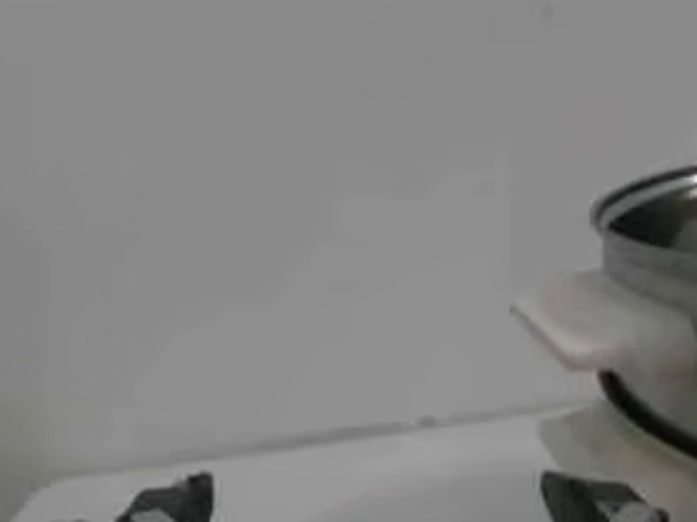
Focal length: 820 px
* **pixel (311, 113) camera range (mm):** 653
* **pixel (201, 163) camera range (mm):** 661
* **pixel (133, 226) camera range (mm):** 672
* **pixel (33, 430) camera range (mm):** 713
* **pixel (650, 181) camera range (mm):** 434
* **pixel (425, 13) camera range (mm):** 637
